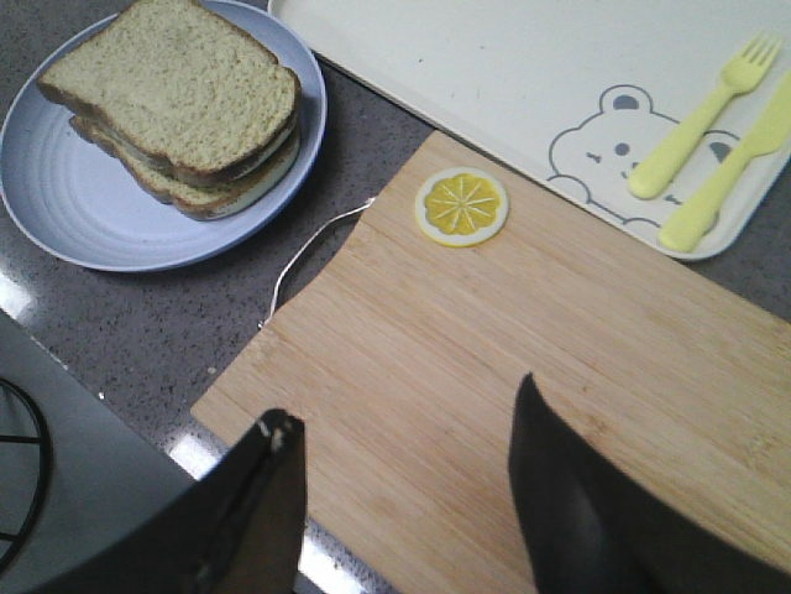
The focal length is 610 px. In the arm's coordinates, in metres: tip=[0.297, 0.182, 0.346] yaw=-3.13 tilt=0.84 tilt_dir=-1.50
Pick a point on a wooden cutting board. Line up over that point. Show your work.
Wooden cutting board: at (402, 353)
Where the gripper would land: (433, 542)
Error right in the picture ≈ -0.013 m
Error up in the picture ≈ 0.098 m
Picture right, in the arm's axes = (cos(yaw), sin(yaw)) = (cos(-3.13), sin(-3.13)) = (-1.000, -0.012)
Picture up, in the arm's axes = (-sin(yaw), cos(yaw)) = (0.012, -1.000)
Move = error right × picture right + error up × picture up = -0.013 × (-1.000, -0.012) + 0.098 × (0.012, -1.000) = (0.014, -0.098) m
Target = tip + move = (0.297, 0.182) + (0.014, -0.098) = (0.311, 0.084) m
Length of the move = √(0.014² + (-0.098)²) = 0.099 m
Lined up before the move (within 0.02 m)? 0.099 ≥ 0.02, so no
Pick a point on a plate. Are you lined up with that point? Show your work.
Plate: at (72, 198)
Where the gripper would land: (433, 542)
Error right in the picture ≈ -0.241 m
Error up in the picture ≈ 0.225 m
Picture right, in the arm's axes = (cos(yaw), sin(yaw)) = (cos(-3.13), sin(-3.13)) = (-1.000, -0.012)
Picture up, in the arm's axes = (-sin(yaw), cos(yaw)) = (0.012, -1.000)
Move = error right × picture right + error up × picture up = -0.241 × (-1.000, -0.012) + 0.225 × (0.012, -1.000) = (0.244, -0.222) m
Target = tip + move = (0.297, 0.182) + (0.244, -0.222) = (0.541, -0.040) m
Length of the move = √(0.244² + (-0.222)²) = 0.330 m
Lined up (within 0.02 m)? 0.330 ≥ 0.02, so no
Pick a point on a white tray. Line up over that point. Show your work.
White tray: at (537, 81)
Where the gripper would land: (433, 542)
Error right in the picture ≈ 0.086 m
Error up in the picture ≈ 0.300 m
Picture right, in the arm's axes = (cos(yaw), sin(yaw)) = (cos(-3.13), sin(-3.13)) = (-1.000, -0.012)
Picture up, in the arm's axes = (-sin(yaw), cos(yaw)) = (0.012, -1.000)
Move = error right × picture right + error up × picture up = 0.086 × (-1.000, -0.012) + 0.300 × (0.012, -1.000) = (-0.082, -0.301) m
Target = tip + move = (0.297, 0.182) + (-0.082, -0.301) = (0.215, -0.119) m
Length of the move = √((-0.082)² + (-0.301)²) = 0.312 m
Lined up before the move (within 0.02 m)? 0.312 ≥ 0.02, so no
